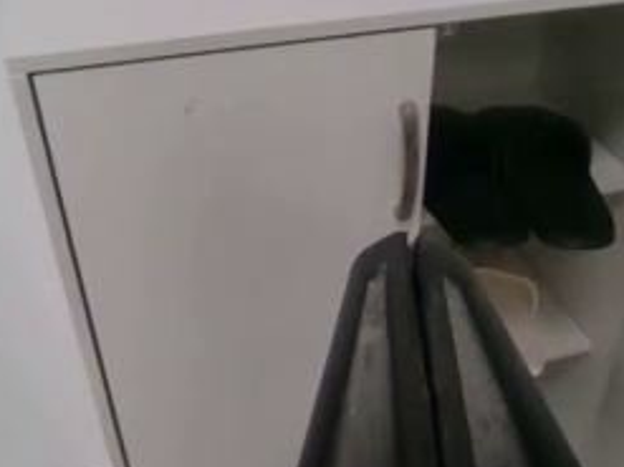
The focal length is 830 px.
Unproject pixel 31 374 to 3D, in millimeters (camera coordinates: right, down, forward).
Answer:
(-328, 167, 976)

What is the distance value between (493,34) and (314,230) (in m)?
0.402

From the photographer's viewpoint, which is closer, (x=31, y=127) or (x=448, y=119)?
(x=31, y=127)

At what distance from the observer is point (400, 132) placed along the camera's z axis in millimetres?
571

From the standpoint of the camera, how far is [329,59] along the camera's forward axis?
1.714 feet

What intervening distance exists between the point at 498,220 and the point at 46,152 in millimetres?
372

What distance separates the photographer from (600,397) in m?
0.899

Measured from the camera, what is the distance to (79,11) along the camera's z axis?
51.3cm

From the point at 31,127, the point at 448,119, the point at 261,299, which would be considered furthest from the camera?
the point at 448,119

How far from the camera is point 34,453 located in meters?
1.052

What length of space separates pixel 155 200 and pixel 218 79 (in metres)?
0.090

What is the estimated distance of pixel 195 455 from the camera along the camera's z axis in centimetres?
69.1

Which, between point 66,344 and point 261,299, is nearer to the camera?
point 261,299

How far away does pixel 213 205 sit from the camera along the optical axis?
0.555m

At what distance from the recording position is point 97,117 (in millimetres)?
494

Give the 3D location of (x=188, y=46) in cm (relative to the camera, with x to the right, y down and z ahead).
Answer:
(-7.0, -10.6, 48.7)

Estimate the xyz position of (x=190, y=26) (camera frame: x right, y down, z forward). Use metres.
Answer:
(-0.070, -0.119, 0.495)

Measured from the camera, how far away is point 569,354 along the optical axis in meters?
0.894

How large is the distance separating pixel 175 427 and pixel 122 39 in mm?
324

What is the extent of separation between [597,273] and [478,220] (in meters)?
0.248

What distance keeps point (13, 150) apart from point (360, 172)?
391 millimetres

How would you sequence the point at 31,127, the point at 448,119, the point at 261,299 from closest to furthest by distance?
the point at 31,127 < the point at 261,299 < the point at 448,119
